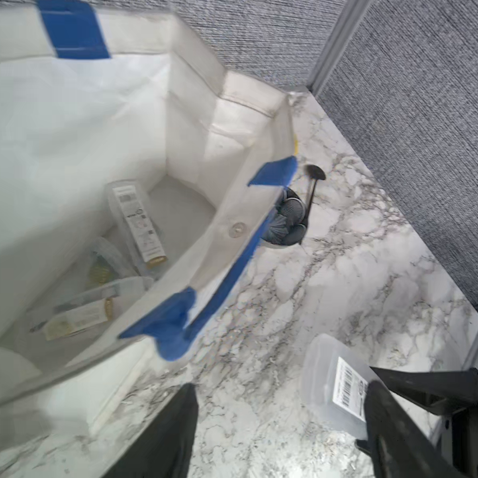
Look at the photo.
### The canvas bag at (52, 124), left or right of the fingertips, and how much?
[A] right: 8.0 in
[B] left: 8.0 in
[B]

### Tell me how much farther the gripper must advance to line up with the canvas bag at (52, 124).
[A] 25.0 in
[B] 7.8 in
[C] 44.7 in
[D] 14.0 in
[B]

### Up or down, and how much, to bring the fingers in line with the canvas bag at (52, 124) in the wrist camera picture?
[A] up: 2.7 in
[B] down: 2.7 in
[A]

